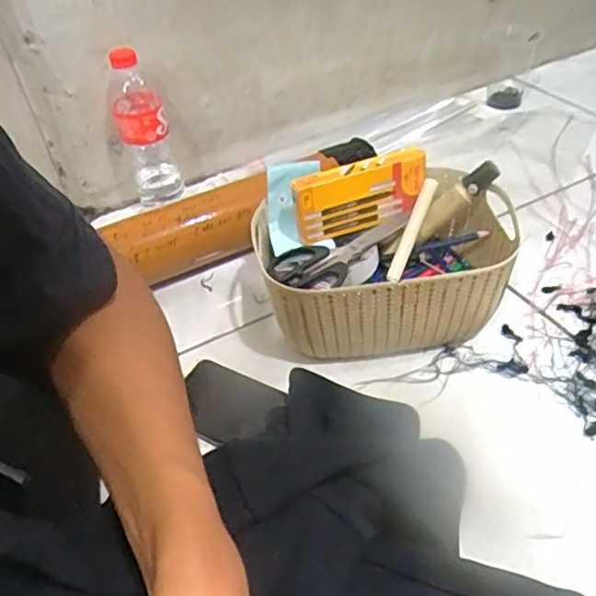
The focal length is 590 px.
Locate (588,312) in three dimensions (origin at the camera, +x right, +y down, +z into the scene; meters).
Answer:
(0.307, 0.015, 0.620)

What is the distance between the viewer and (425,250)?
663 millimetres

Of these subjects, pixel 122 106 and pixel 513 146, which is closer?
pixel 122 106

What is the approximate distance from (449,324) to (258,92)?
46.4cm

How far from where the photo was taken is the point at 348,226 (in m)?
0.640

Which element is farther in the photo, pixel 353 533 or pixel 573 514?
pixel 573 514

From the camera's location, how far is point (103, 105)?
75.4cm

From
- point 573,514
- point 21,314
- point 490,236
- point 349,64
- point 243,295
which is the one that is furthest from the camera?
point 349,64

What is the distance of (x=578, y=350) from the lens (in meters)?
0.589

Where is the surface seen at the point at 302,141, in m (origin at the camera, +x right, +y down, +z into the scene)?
(0.006, -0.239, 0.894)

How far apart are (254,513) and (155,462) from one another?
7.7 cm

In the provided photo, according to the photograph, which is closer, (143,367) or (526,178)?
(143,367)

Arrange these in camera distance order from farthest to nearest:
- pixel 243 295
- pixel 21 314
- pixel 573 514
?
1. pixel 243 295
2. pixel 573 514
3. pixel 21 314

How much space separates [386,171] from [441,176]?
0.236 ft

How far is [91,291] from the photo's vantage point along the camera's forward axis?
1.029 ft

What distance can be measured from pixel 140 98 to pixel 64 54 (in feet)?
0.320

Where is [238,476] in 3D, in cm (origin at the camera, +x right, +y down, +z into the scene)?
(-3.3, 9.9, 32.6)

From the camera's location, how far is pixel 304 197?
1.968 ft

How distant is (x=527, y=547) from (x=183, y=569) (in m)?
0.327

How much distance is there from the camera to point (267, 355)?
2.031ft

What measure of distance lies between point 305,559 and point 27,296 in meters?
0.198

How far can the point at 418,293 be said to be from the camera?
21.19 inches

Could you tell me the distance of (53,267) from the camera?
0.290m
